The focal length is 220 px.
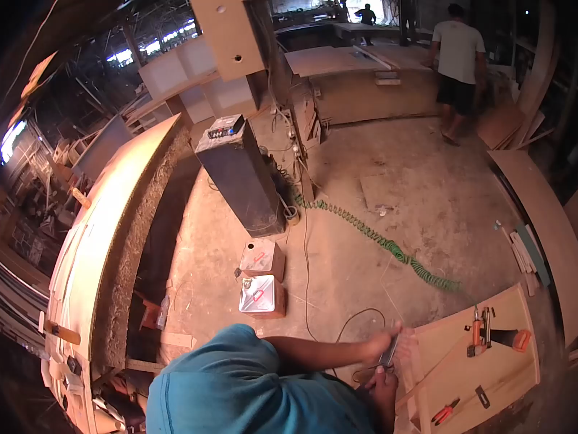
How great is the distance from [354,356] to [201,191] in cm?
220.7

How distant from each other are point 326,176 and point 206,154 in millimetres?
1156

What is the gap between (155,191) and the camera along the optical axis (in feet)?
5.217

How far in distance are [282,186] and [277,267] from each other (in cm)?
75.2

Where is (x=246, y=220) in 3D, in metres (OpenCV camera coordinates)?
(-0.309, 0.024, 1.592)

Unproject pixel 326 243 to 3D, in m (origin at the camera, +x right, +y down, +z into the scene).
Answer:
(0.273, 0.193, 1.590)

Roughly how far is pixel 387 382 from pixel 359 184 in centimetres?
165.4

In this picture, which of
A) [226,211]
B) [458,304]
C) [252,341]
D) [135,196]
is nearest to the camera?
[252,341]

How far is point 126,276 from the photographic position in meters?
1.133

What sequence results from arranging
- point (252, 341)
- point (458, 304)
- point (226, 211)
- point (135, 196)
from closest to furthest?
point (252, 341)
point (458, 304)
point (135, 196)
point (226, 211)

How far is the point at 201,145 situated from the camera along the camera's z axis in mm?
1129

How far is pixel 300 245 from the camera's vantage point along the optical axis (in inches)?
64.87

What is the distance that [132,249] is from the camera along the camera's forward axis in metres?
1.239

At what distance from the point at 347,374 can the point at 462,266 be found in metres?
1.067

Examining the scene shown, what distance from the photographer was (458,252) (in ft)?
4.126

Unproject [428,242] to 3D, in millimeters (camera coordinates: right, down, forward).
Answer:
(1009, 183, 1376)

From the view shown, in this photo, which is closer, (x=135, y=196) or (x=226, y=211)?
(x=135, y=196)

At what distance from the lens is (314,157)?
214.1 centimetres

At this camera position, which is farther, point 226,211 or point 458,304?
point 226,211

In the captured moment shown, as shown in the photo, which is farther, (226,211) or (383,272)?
(226,211)

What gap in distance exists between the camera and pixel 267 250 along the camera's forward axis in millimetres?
1420

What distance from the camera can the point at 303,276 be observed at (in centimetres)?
150.8

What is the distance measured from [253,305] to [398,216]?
1.222m
